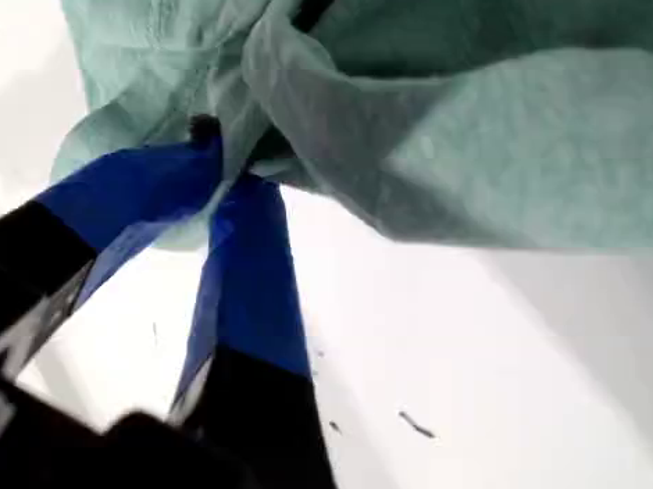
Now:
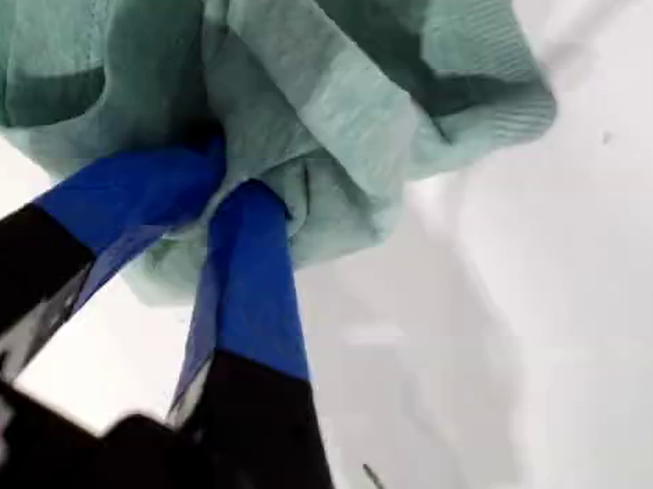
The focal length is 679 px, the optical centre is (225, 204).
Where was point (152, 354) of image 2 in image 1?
[616, 447]
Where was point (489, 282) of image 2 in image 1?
out of view
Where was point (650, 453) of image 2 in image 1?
out of view
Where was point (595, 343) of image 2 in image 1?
out of view
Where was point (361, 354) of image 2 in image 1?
out of view
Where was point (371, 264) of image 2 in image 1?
out of view
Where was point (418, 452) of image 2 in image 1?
out of view
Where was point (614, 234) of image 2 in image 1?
out of view
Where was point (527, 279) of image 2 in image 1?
out of view
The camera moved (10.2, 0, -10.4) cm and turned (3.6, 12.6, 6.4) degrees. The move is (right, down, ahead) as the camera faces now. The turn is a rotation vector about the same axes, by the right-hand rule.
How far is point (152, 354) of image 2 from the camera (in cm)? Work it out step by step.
In image 1: (616, 447)
Lens distortion: small
Without the rotation = (616, 447) rotated by (-3.6, -12.6, -6.4) degrees = (467, 436)
Shift in x = 467 - 152 = 315 px
Pixels from centre = 467 - 225 = 242 px
Depth = (focal length * move right - pixels from centre * move ahead) / shift = (679 * 10.2 - 242 * (-10.4)) / 315 = (6925.8 - (-2516.8)) / 315 = 9442.6 / 315 = 30.0 cm
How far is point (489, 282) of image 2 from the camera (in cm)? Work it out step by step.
In image 1: out of view, so can't triangulate
Depth by eye ~ 21.7 cm
